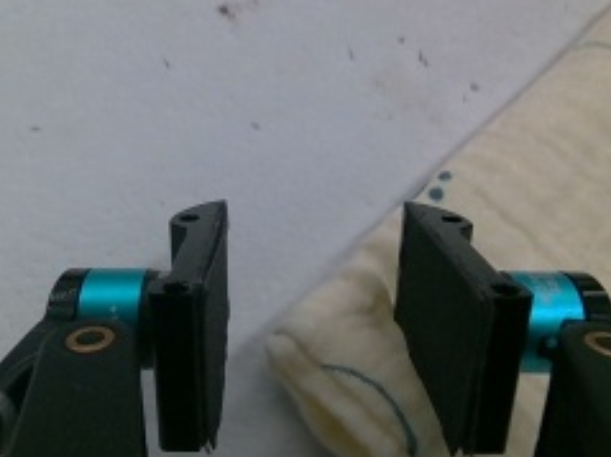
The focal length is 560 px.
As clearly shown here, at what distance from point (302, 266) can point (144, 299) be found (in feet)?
0.173

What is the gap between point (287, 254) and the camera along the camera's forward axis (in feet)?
0.418

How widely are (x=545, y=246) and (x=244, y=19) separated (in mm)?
106

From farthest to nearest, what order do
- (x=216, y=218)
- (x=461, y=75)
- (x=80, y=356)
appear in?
(x=461, y=75)
(x=216, y=218)
(x=80, y=356)

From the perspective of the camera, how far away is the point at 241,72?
15.3cm

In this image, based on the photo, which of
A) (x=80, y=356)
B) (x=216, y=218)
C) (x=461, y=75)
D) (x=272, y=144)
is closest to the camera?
(x=80, y=356)

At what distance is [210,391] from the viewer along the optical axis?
0.080 meters

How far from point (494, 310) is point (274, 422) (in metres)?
0.056

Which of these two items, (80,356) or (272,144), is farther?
(272,144)

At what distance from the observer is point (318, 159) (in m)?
0.142

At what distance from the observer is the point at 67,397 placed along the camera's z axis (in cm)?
5.8

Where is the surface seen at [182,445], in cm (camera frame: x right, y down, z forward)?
(-1.7, 3.1, 7.8)

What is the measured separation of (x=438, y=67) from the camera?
0.535 ft

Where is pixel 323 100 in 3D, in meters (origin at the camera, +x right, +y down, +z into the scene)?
(0.005, -0.035, 0.151)

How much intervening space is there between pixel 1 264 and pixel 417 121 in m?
0.110

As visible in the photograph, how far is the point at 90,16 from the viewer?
0.512 feet

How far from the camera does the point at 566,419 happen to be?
0.069 metres

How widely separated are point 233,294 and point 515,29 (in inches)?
4.85

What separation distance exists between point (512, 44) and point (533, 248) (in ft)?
0.293

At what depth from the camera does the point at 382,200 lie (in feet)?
0.454

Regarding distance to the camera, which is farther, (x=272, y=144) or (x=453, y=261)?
(x=272, y=144)

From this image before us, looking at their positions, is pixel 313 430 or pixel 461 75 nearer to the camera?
pixel 313 430

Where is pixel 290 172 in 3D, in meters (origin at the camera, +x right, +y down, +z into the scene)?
(-0.004, -0.014, 0.139)
